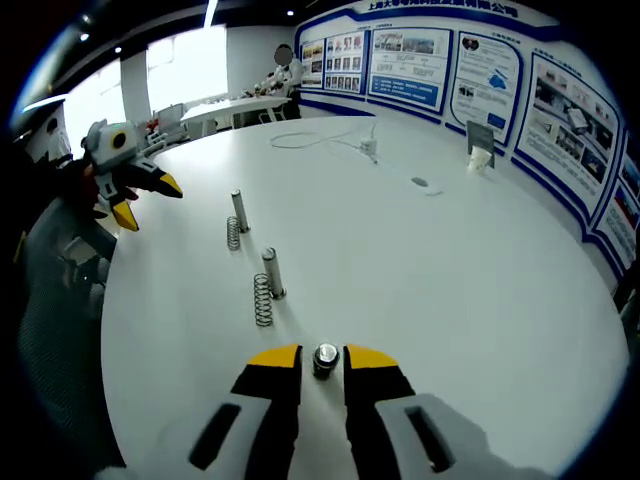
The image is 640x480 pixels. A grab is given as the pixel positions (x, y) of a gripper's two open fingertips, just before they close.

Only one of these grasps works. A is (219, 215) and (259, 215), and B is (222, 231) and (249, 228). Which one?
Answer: A

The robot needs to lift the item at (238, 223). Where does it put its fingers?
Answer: [[225, 216], [249, 218]]

